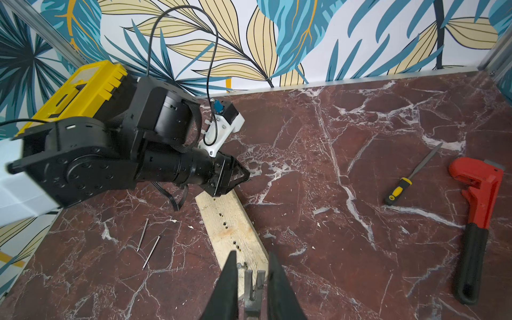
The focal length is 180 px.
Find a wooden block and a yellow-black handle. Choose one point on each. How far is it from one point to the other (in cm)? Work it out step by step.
Wooden block: at (230, 229), depth ~ 34.6 cm
Yellow-black handle: at (404, 183), depth ~ 33.1 cm
Offset in the image plane ~ 33.3 cm
Depth offset = 34.6 - 33.1 = 1.5 cm
Straight-line distance = sqrt(offset in the image plane**2 + depth offset**2) = sqrt(33.3**2 + 1.5**2) = 33.3 cm
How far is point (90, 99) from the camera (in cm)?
52.1
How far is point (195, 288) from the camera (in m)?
0.35
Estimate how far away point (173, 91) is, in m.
0.21
